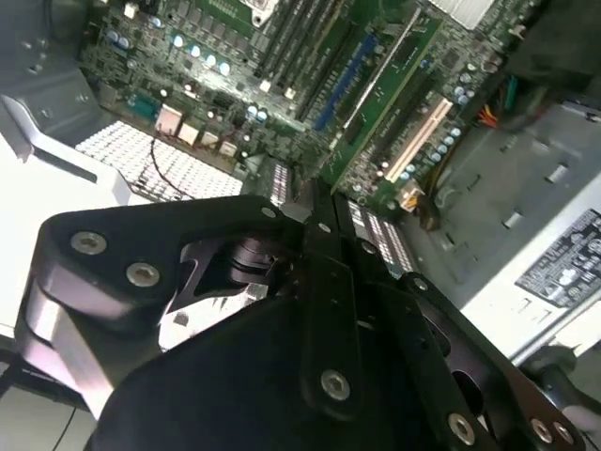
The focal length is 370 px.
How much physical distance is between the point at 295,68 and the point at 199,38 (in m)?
0.08

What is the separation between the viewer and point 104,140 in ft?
0.86

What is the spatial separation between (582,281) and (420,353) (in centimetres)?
22.7

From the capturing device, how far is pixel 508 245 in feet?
0.80

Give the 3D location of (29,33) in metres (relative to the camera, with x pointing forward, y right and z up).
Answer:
(0.234, -0.171, 0.120)

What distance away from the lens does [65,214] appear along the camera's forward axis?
77 mm

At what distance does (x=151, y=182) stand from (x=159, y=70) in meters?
0.12

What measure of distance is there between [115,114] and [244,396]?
303mm

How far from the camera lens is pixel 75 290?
6.8 centimetres

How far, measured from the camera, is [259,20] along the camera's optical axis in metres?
0.30

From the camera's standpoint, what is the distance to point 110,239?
0.08 meters

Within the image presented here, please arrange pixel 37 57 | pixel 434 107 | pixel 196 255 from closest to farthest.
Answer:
pixel 196 255 → pixel 37 57 → pixel 434 107

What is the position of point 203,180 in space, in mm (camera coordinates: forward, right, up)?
(291, -75, 33)

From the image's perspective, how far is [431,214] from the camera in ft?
1.03

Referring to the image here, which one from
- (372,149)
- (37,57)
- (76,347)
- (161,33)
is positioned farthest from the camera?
(372,149)

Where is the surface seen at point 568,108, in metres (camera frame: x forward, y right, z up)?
(0.245, 0.180, 0.076)

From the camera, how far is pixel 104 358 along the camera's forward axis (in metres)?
0.07

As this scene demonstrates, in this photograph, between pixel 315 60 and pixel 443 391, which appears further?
pixel 315 60

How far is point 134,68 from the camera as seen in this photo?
313 millimetres

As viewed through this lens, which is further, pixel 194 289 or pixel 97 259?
pixel 194 289

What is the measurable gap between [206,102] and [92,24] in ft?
0.35

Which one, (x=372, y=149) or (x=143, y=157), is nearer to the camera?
(x=143, y=157)

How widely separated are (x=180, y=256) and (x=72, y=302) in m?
0.03
